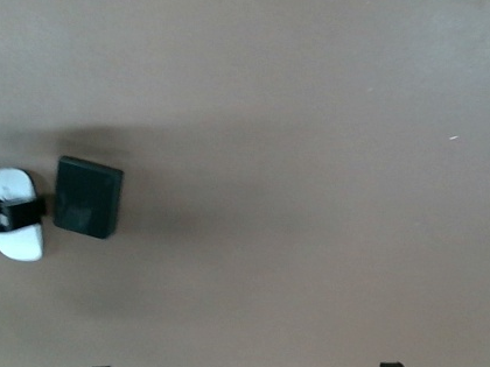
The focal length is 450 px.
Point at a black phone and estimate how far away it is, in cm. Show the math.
Position in the image: (89, 186)
Endpoints: (56, 193), (118, 202)
Span in pixels = √((118 - 56)² + (202 - 193)²) = 63 px
True span ≈ 7.1 cm
Distance = focal length × true span / span in pixels = 450 × 7.1 / 63 = 50.7 cm
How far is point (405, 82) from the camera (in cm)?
44.9
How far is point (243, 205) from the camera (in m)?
0.505
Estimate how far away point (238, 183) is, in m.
0.499
